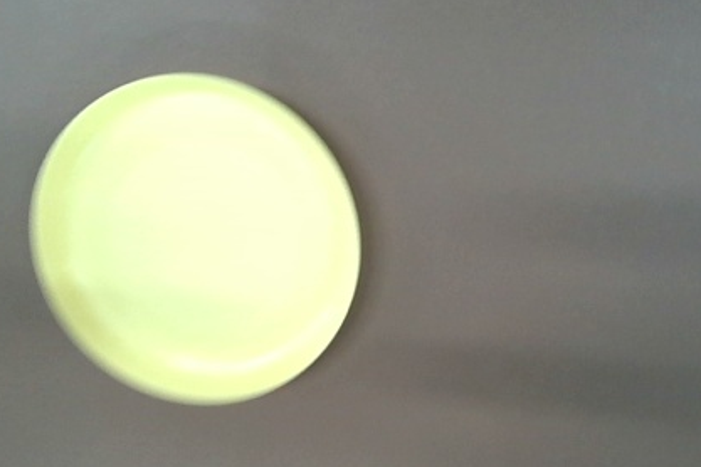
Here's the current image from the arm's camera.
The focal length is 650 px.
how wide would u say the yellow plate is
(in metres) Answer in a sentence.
My estimate is 0.189 meters.

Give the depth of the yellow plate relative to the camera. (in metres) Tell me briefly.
Around 0.372 meters.

